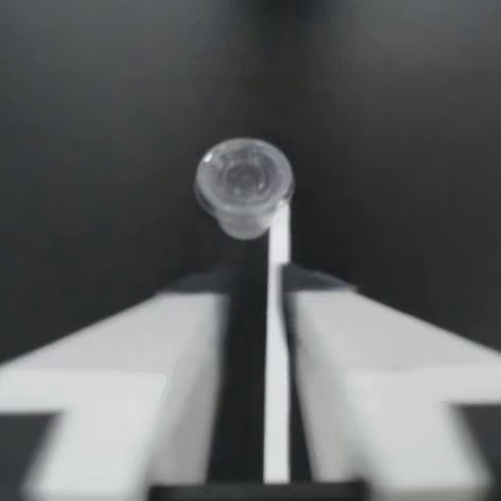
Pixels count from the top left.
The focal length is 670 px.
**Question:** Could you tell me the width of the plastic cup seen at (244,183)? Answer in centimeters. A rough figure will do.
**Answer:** About 4 centimeters.

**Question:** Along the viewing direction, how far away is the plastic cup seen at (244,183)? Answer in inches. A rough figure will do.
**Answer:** About 11 inches.

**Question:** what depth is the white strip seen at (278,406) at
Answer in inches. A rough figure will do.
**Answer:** About 11 inches.

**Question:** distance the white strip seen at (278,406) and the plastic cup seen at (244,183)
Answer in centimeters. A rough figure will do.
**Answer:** About 10 centimeters.

